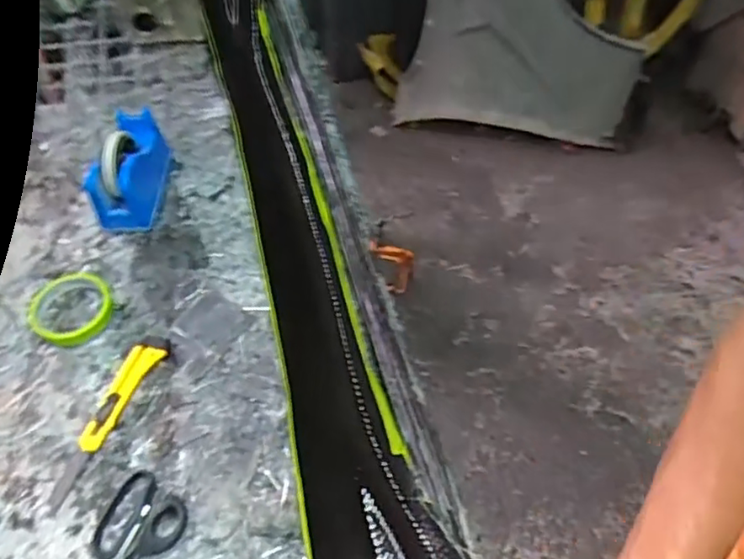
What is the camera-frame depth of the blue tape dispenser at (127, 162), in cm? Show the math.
Opposite edges: (154, 117), (103, 228)
True span across the line of sight: about 16.8 cm
Span in pixels = sqrt((154 - 103)^2 + (228 - 117)^2) = 122 px
Focal length: about 620 px
Distance from the camera = focal length * true span / span in pixels = 620 * 16.8 / 122 = 85.4 cm
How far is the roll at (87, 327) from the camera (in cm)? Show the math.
Opposite edges: (27, 309), (113, 309)
True span across the line of sight: about 10.5 cm
Span in pixels = 113 - 27 = 86 px
Distance from the camera = focal length * true span / span in pixels = 620 * 10.5 / 86 = 75.7 cm
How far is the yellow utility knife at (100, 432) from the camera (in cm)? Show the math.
Opposite edges: (167, 339), (49, 504)
True span across the line of sight: about 22.2 cm
Span in pixels = sqrt((167 - 49)^2 + (504 - 339)^2) = 203 px
Distance from the camera = focal length * true span / span in pixels = 620 * 22.2 / 203 = 67.8 cm
